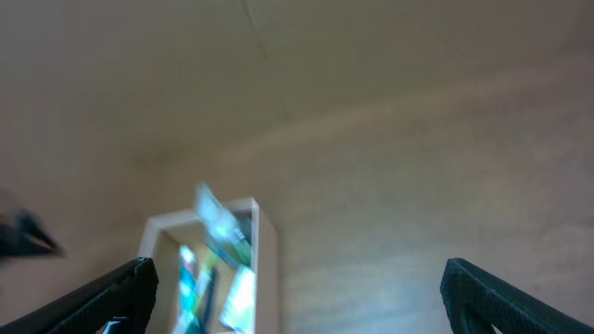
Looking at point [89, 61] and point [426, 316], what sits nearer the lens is point [426, 316].
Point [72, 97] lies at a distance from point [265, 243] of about 526 millimeters.
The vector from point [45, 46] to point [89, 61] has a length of 69 millimeters.
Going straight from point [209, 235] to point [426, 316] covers 321 millimeters.
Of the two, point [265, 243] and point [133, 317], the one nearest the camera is point [133, 317].
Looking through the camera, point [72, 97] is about 630 millimeters away.
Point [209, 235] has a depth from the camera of 440 millimeters.
